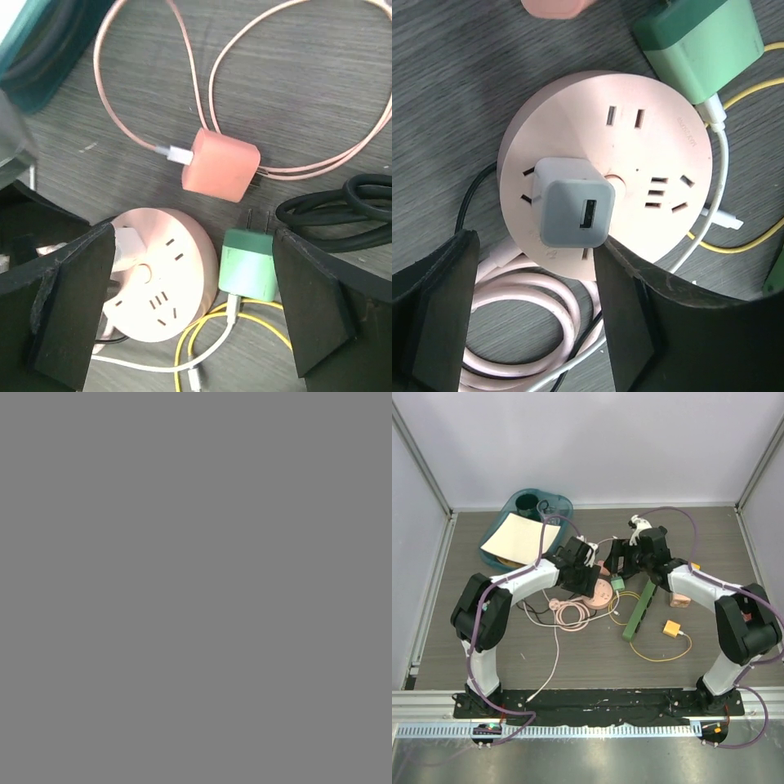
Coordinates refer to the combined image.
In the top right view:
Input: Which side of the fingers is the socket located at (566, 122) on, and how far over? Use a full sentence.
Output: The left-right offset of the socket located at (566, 122) with respect to the end effector is 13 mm right.
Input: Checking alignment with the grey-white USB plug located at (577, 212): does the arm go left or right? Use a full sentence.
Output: For alignment with the grey-white USB plug located at (577, 212), the direction of travel is right.
